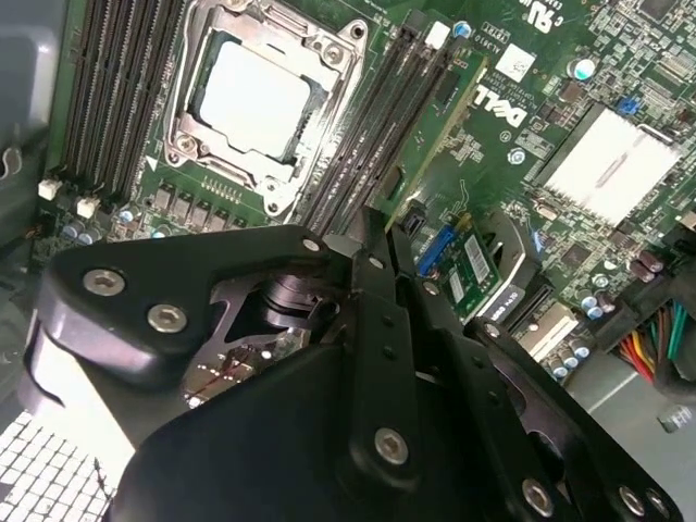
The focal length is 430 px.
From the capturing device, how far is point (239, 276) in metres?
0.10

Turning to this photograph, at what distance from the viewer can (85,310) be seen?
0.221 ft

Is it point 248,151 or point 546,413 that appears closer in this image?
point 546,413

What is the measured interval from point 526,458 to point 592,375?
216 millimetres

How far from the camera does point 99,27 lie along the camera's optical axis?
190 millimetres

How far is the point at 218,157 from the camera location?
0.702 feet

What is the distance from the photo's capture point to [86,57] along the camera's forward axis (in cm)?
19.6

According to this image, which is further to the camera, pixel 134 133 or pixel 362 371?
pixel 134 133

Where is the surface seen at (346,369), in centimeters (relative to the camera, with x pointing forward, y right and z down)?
(8.2, 0.0, 2.1)

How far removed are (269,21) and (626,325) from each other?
23.1cm

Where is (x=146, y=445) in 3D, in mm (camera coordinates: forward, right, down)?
(57, -27, 25)

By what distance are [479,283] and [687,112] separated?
12.5cm

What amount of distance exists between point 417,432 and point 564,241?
19.1cm

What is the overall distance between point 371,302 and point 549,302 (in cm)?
18.3

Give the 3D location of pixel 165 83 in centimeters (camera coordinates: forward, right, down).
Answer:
(20.1, -8.5, -8.2)

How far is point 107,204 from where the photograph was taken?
0.744ft

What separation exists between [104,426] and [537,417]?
9.2 cm

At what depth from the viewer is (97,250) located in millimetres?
79

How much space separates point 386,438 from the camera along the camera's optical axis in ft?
0.22

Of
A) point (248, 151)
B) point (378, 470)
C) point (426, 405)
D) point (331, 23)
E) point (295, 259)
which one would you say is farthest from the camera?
point (248, 151)

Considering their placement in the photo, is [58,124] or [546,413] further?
[58,124]

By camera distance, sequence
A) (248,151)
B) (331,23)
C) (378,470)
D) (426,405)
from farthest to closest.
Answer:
(248,151) → (331,23) → (426,405) → (378,470)

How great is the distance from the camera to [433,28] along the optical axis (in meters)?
0.17
